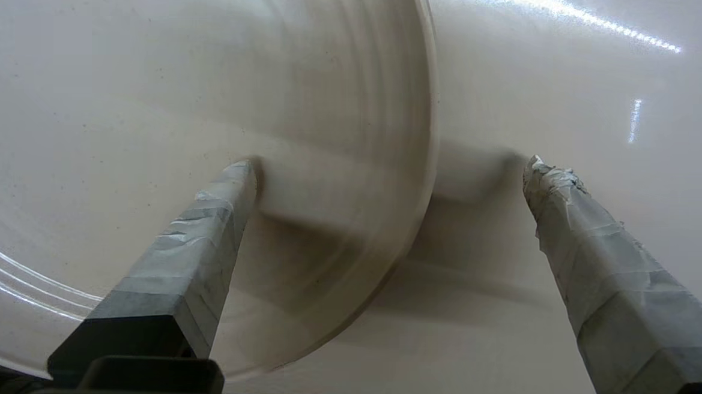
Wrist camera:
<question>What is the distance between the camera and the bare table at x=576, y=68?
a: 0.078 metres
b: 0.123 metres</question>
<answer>b</answer>
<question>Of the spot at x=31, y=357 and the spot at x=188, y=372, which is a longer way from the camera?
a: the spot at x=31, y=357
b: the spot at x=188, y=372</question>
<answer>a</answer>
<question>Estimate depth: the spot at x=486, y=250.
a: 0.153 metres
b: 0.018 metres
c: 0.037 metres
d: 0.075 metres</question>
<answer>a</answer>
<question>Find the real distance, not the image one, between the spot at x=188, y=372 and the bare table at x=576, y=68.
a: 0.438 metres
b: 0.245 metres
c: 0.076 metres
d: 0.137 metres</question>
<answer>d</answer>
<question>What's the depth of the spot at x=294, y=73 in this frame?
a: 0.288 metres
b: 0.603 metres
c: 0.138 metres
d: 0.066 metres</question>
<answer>c</answer>
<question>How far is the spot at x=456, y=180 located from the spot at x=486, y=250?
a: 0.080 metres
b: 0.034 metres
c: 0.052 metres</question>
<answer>b</answer>
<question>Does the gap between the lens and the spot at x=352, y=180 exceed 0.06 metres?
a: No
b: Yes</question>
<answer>b</answer>
